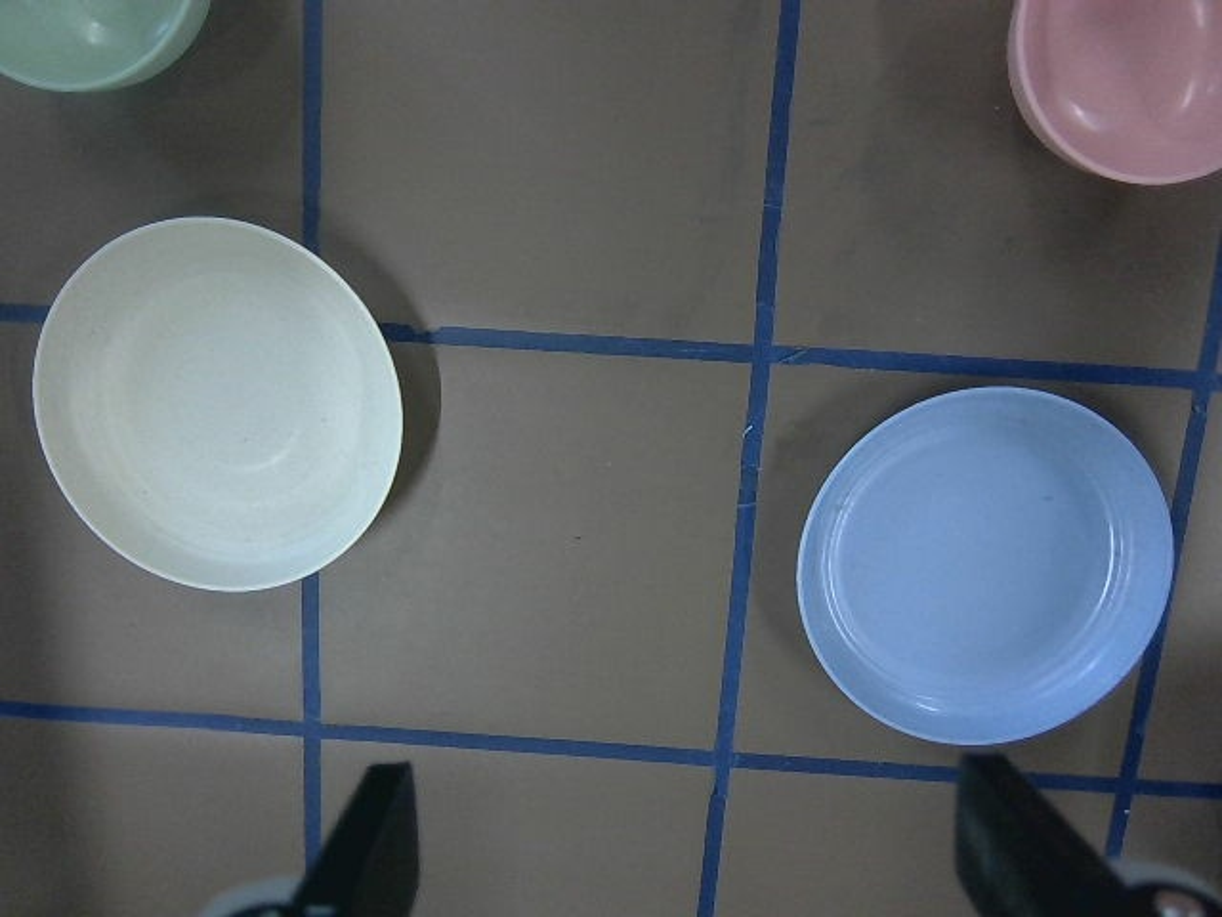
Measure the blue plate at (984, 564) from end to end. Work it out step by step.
Actual span ≈ 20.5 cm
Endpoints: (901, 733), (1067, 400)
Span in pixels = √((1067 − 901)² + (733 − 400)²) = 372 px
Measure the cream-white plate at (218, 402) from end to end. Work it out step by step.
Actual span ≈ 20.1 cm
Endpoints: (217, 218), (217, 591)
Span in pixels = 591 − 218 = 373 px
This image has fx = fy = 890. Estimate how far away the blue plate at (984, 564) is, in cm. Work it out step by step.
Distance from the camera = focal length × actual span ÷ span in pixels = 890 × 20.5 ÷ 372 = 49.0 cm
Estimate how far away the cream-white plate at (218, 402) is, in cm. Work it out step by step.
Distance from the camera = focal length × actual span ÷ span in pixels = 890 × 20.1 ÷ 373 = 48.0 cm
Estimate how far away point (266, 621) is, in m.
0.523
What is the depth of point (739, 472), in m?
0.497
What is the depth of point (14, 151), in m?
0.478
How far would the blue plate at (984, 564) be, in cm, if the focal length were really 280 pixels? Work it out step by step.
Distance from the camera = focal length × actual span ÷ span in pixels = 280 × 20.5 ÷ 372 = 15.4 cm
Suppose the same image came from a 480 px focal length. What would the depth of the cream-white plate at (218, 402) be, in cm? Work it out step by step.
Distance from the camera = focal length × actual span ÷ span in pixels = 480 × 20.1 ÷ 373 = 25.9 cm
